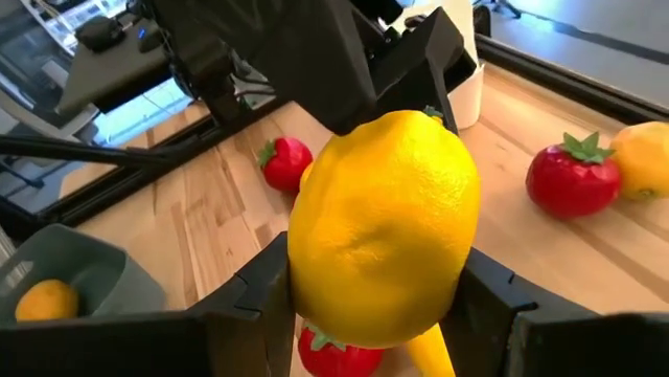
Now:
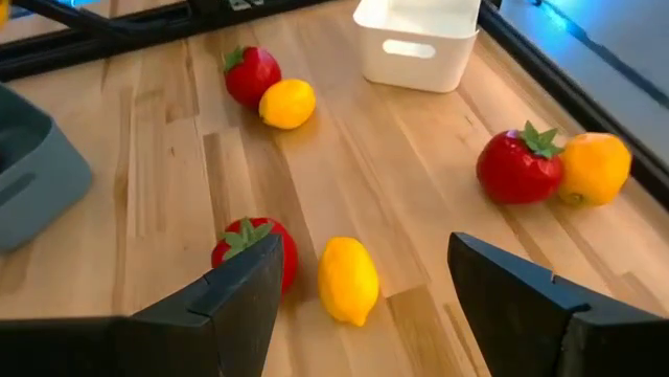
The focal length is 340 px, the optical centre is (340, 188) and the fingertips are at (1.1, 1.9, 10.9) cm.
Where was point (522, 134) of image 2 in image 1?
[564, 147]
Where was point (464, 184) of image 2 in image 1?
[519, 210]
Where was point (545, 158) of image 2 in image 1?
[597, 164]
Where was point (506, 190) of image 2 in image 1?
[567, 205]
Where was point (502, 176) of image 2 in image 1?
[558, 192]
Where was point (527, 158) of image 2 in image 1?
[578, 169]
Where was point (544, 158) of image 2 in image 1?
[596, 164]
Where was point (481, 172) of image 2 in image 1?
[534, 194]
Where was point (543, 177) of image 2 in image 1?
[601, 182]
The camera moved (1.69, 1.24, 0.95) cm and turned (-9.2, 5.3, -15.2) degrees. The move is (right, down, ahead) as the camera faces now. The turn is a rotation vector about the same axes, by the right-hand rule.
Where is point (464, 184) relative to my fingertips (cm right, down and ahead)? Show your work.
Same point in image 1: (519, 210)
Lens distortion: small, but the point shifts too little to triangulate reliably
Depth by eye ≈ 34.2 cm
Right of the camera = (x − centre x) × depth / focal length = (464 − 340) × 34.2 / 340 = 12.5 cm
Down from the camera = (y − centre y) × depth / focal length = (184 − 188) × 34.2 / 340 = -0.4 cm
From the fingertips = (right, down, depth) − fingertips = (12.5, -0.4, 34.2) − (1.1, 1.9, 10.9) = (11.4, -2.3, 23.3) cm
Between the fingers? no
